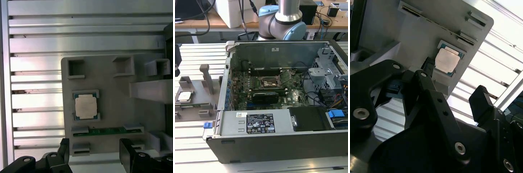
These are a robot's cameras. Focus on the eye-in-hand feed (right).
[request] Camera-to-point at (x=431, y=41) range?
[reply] 27.7 cm
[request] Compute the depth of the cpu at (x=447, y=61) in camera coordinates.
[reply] 27.8 cm
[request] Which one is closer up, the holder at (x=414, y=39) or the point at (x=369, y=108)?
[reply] the point at (x=369, y=108)
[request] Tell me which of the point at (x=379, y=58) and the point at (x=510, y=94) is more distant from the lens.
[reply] the point at (x=510, y=94)
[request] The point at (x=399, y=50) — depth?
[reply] 29.1 cm
